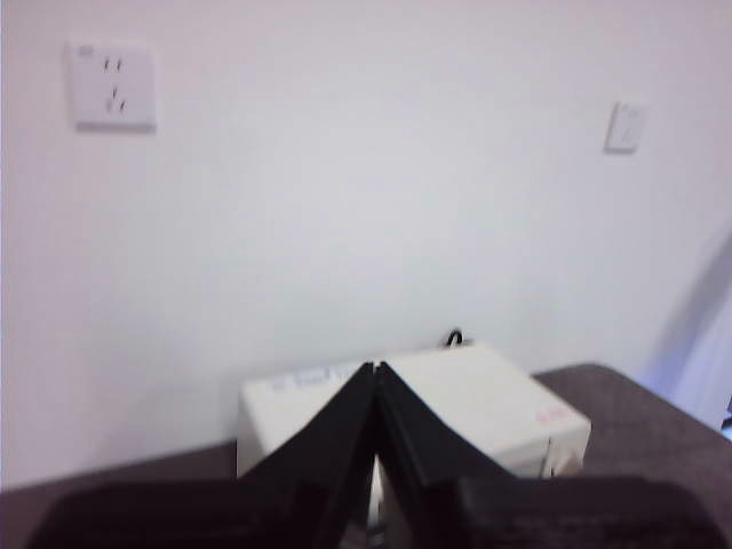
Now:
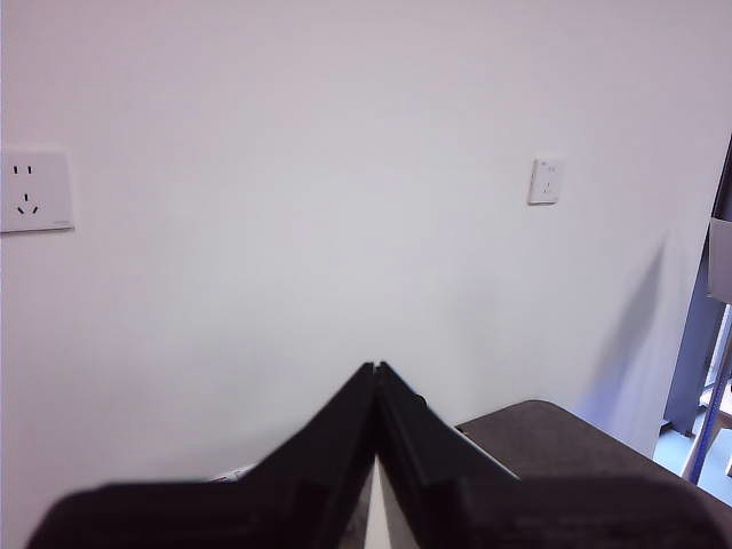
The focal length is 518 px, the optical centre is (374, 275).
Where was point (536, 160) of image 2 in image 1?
[618, 104]
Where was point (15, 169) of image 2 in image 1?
[106, 61]
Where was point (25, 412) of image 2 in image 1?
[101, 304]
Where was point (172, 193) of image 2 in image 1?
[247, 103]
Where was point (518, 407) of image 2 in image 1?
[574, 370]
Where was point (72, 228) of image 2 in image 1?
[153, 128]
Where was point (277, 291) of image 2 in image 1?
[341, 215]
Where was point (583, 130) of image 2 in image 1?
[672, 78]
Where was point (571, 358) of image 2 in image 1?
[635, 325]
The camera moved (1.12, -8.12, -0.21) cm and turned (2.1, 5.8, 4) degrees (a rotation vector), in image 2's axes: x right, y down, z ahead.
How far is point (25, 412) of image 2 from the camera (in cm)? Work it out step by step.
Same point in image 1: (101, 304)
Lens distortion: small
With the camera's turn undone = (101, 304) rotated by (-2.1, -5.8, -4) degrees = (32, 348)
Disparity in y = 348 − 412 = -64 px
Pixels from centre = 348 − 275 = 73 px
Depth = (focal length × move down − pixels from centre × move ahead) ÷ disparity = (518 × (-8.12) − 73 × (-0.21)) ÷ (-64) = (-4206.16 − (-15.33)) ÷ (-64) = -4190.83 ÷ (-64) = 65.5 cm
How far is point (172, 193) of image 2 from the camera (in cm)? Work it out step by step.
Same point in image 1: (247, 103)
Lens distortion: small
With the camera's turn undone = (247, 103) rotated by (-2.1, -5.8, -4) degrees = (180, 130)
Disparity in y = 130 − 193 = -63 px
Pixels from centre = 130 − 275 = -145 px
Depth = (focal length × move down − pixels from centre × move ahead) ÷ disparity = (518 × (-8.12) − (-145) × (-0.21)) ÷ (-63) = (-4206.16 − 30.45) ÷ (-63) = -4236.61 ÷ (-63) = 67.2 cm
